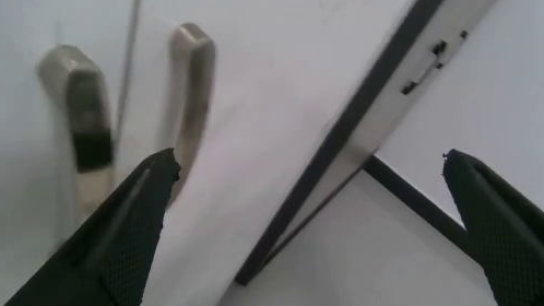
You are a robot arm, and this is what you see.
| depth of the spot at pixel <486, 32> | 94.8cm. |
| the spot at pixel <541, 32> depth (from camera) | 87.7cm. |
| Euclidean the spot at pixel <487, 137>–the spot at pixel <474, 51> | 25.6cm. |
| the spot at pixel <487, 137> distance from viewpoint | 104.5cm. |
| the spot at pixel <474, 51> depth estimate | 98.5cm. |
